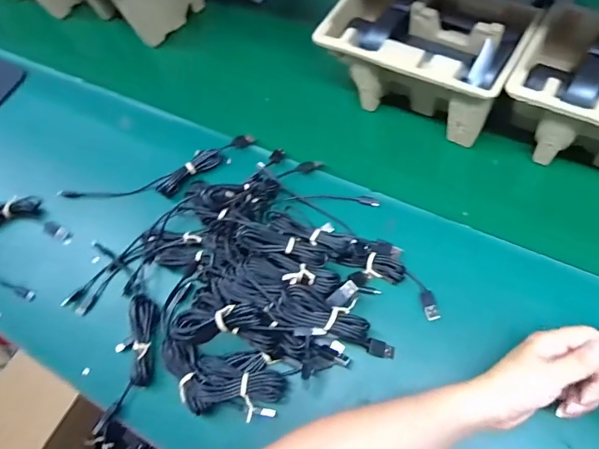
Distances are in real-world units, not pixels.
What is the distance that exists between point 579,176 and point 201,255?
18.28 inches

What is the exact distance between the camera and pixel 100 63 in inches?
32.27

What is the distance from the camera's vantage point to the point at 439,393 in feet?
1.086

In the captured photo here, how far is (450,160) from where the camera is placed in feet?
1.761

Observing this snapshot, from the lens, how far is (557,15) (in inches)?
16.36

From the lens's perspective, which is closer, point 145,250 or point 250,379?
point 250,379

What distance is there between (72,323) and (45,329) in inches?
1.37

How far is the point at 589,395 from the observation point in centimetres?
30.3

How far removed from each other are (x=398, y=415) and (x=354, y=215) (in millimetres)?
221

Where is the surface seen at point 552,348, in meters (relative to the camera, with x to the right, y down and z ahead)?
(0.208, 0.102, 0.314)

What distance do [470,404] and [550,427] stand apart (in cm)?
9.2

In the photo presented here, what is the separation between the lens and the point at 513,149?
0.499 m

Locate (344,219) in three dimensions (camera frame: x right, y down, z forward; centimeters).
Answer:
(5.3, -0.6, 47.0)

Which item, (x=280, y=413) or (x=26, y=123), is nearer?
(x=280, y=413)

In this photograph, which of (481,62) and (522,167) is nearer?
(481,62)

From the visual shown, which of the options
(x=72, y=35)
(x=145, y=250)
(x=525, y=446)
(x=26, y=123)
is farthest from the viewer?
(x=72, y=35)

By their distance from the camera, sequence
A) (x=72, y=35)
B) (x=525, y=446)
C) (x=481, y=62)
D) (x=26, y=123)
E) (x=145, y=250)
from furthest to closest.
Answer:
(x=72, y=35) → (x=26, y=123) → (x=145, y=250) → (x=481, y=62) → (x=525, y=446)

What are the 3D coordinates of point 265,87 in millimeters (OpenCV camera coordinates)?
(-74, -312, 930)

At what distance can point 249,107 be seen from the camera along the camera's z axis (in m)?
0.943

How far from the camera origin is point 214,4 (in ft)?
2.382

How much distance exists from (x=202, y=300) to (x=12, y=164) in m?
0.522

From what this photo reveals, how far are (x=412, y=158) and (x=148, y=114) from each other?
491 mm

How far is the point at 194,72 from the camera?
0.796 meters
